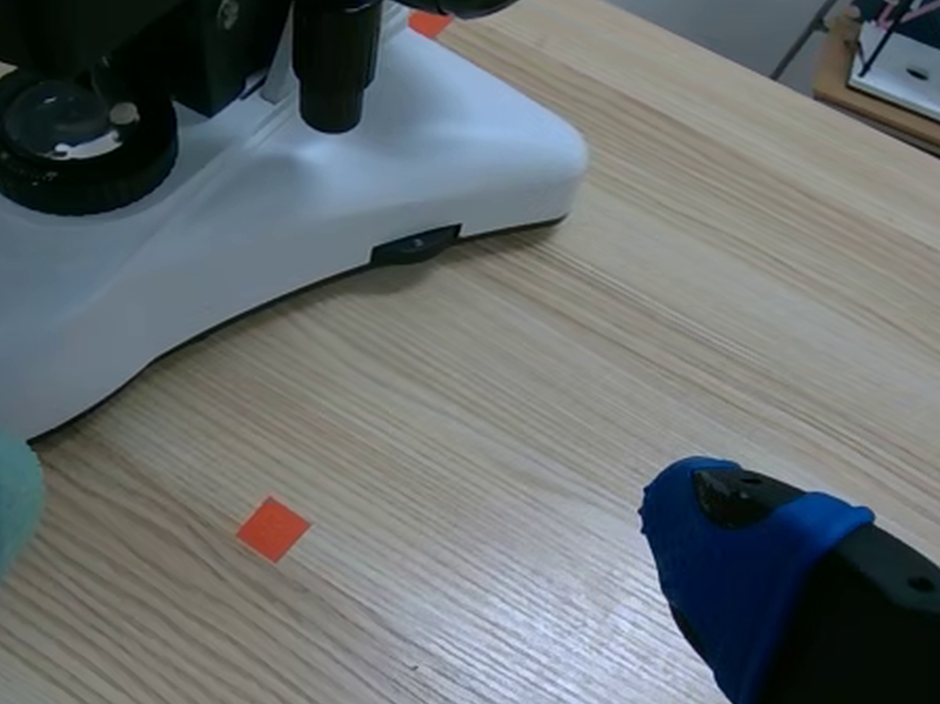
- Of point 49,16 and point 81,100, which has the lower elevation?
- Point 81,100 is lower.
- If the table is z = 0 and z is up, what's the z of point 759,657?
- It's 0.189m up.
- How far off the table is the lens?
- The camera is at 0.276m.
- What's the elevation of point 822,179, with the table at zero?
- Its height is 0.000m.
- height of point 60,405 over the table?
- It's 0.026m up.
